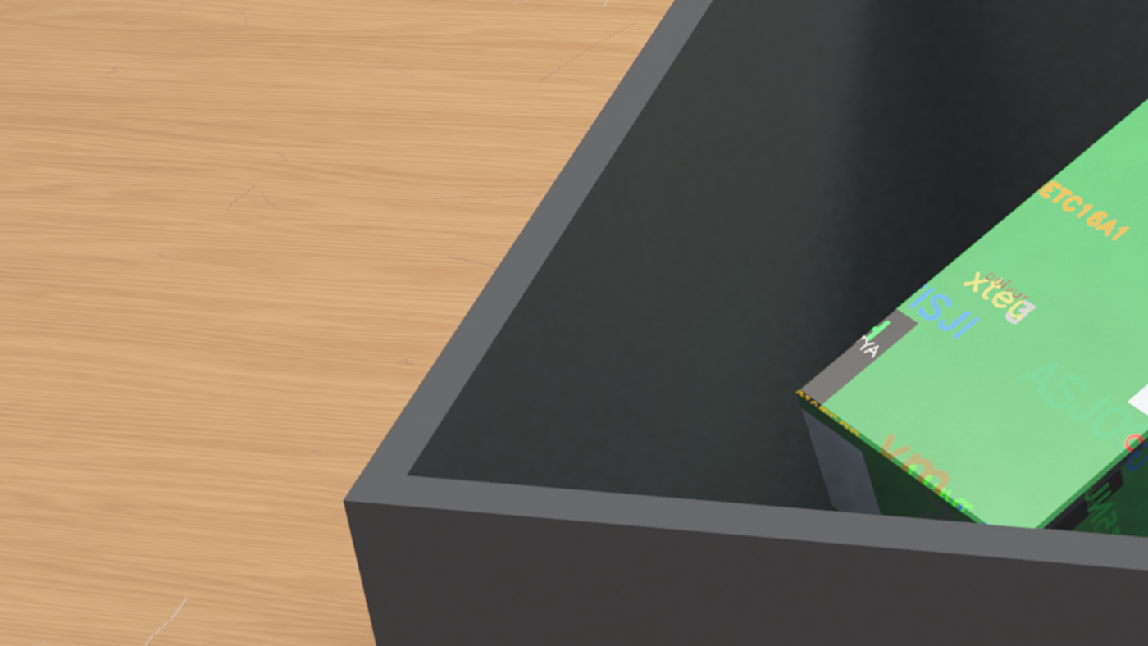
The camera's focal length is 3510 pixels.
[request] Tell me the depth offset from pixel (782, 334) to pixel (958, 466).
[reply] -13.5 centimetres
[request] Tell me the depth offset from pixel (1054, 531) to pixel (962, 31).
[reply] 37.4 centimetres
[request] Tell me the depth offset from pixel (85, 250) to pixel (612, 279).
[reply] -44.7 centimetres
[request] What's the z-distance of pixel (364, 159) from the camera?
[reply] 124.7 centimetres
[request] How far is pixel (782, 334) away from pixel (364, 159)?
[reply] 38.2 centimetres
